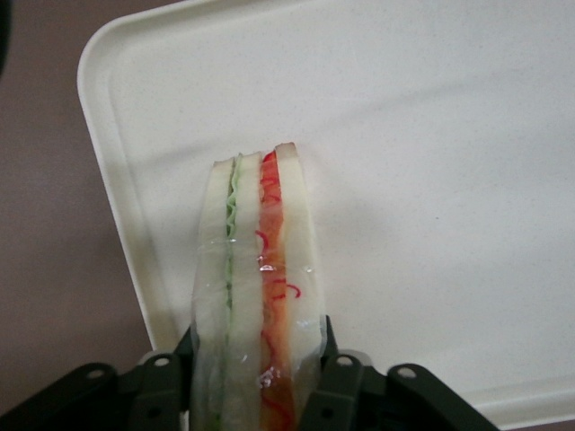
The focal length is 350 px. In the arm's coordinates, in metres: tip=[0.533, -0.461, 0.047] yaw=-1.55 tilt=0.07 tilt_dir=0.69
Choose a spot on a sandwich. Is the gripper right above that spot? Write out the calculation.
Sandwich: pixel (261, 287)
Going straight down, the gripper lands at: (264, 331)
Error right in the image ≈ 0.003 m
Error up in the image ≈ 0.030 m
Image right, in the arm's axes = (cos(yaw), sin(yaw)) = (cos(-1.55), sin(-1.55)) = (0.021, -1.000)
Image up, in the arm's axes = (-sin(yaw), cos(yaw)) = (1.000, 0.021)
Move = error right × image right + error up × image up = 0.003 × (0.021, -1.000) + 0.030 × (1.000, 0.021) = (0.030, -0.002) m
Target = tip + move = (0.533, -0.461) + (0.030, -0.002) = (0.563, -0.463) m
Distance to move = √(0.030² + (-0.002)²) = 0.030 m
Lined up (within 0.02 m)? 0.030 ≥ 0.02, so no
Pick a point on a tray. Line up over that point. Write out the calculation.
Tray: pixel (431, 180)
Going straight down, the gripper lands at: (264, 331)
Error right in the image ≈ 0.090 m
Error up in the image ≈ 0.070 m
Image right, in the arm's axes = (cos(yaw), sin(yaw)) = (cos(-1.55), sin(-1.55)) = (0.021, -1.000)
Image up, in the arm's axes = (-sin(yaw), cos(yaw)) = (1.000, 0.021)
Move = error right × image right + error up × image up = 0.090 × (0.021, -1.000) + 0.070 × (1.000, 0.021) = (0.072, -0.089) m
Target = tip + move = (0.533, -0.461) + (0.072, -0.089) = (0.605, -0.550) m
Distance to move = √(0.072² + (-0.089)²) = 0.114 m
Lined up already (within 0.02 m)? 0.114 ≥ 0.02, so no
